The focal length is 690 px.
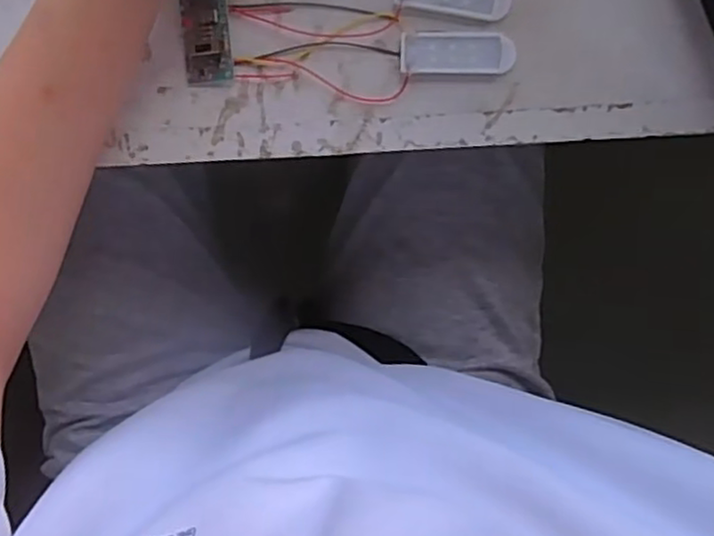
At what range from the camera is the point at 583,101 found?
14.65 inches

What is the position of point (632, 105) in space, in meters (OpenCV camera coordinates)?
(0.138, -0.085, 0.375)

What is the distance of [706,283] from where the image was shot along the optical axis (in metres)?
0.673

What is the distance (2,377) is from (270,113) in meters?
0.190

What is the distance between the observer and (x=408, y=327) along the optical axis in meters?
0.539

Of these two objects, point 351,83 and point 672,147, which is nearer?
point 351,83

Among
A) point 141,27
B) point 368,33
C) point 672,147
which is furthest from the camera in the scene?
point 672,147

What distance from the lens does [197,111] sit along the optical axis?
351mm

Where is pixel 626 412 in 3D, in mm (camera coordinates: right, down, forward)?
(247, 132, 728)

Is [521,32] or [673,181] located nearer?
[521,32]

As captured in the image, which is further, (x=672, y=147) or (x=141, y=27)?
(x=672, y=147)

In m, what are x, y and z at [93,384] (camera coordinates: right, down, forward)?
(-0.199, 0.087, 0.503)

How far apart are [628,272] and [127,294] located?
1.625ft

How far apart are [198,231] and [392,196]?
158mm

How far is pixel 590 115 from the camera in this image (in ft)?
1.226

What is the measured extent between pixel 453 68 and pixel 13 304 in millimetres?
248

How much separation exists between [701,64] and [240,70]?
9.20 inches

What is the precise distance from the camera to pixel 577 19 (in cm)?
36.6

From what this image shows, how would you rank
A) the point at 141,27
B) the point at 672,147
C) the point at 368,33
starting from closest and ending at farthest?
the point at 141,27 → the point at 368,33 → the point at 672,147

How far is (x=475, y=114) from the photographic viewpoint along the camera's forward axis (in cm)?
36.7

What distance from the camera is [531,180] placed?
0.534 metres

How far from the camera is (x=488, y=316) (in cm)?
53.3

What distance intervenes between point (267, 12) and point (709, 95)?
229 mm
